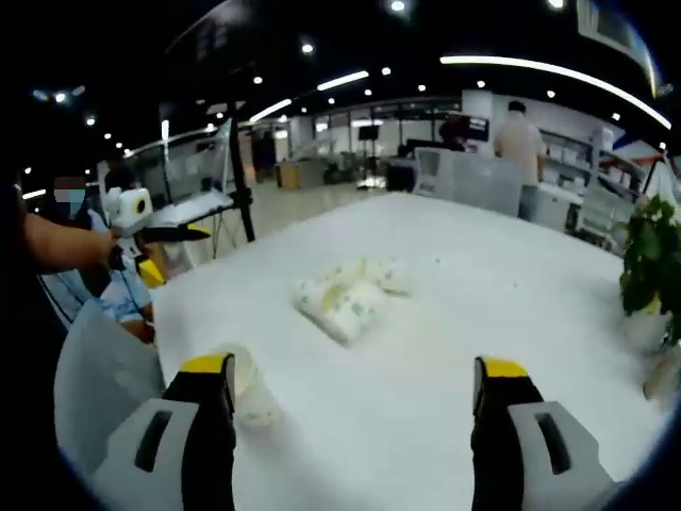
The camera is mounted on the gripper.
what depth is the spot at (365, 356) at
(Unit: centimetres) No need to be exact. 30
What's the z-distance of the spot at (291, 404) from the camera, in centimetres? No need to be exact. 23
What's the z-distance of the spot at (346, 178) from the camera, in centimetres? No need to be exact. 548
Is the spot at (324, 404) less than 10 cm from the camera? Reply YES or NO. NO
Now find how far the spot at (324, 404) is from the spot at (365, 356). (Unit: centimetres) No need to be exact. 9
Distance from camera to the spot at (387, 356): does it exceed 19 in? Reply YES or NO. NO
